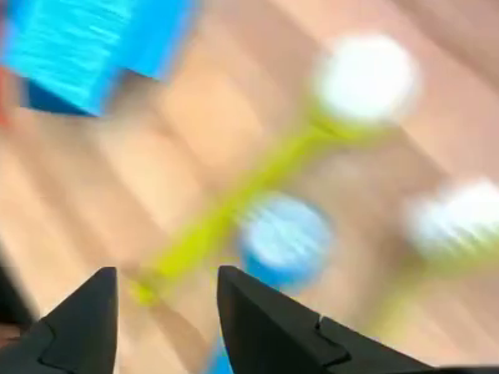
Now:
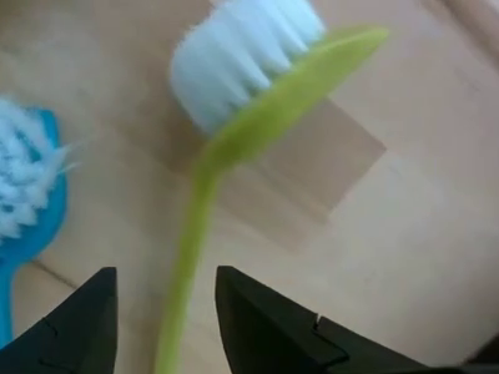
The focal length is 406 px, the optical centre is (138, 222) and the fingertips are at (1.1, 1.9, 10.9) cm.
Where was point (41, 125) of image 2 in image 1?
[319, 219]
